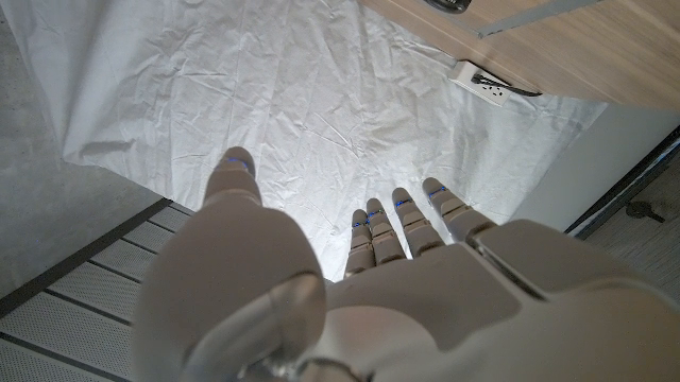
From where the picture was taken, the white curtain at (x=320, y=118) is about 733 millimetres away.
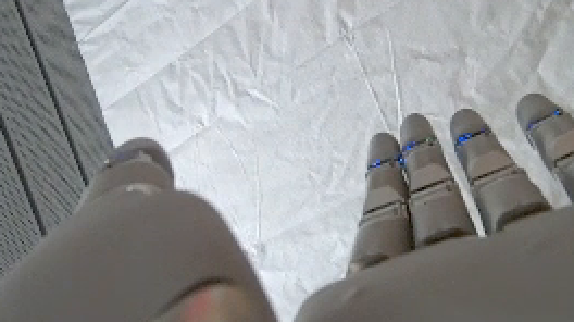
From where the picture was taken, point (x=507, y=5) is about 578 millimetres away.
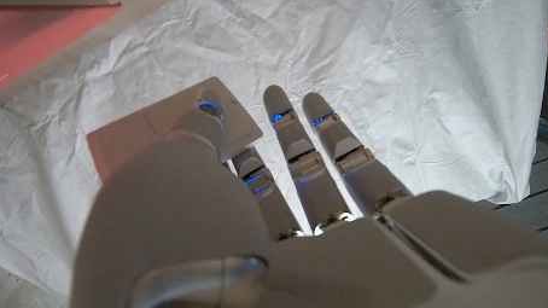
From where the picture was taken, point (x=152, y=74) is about 652 millimetres away.
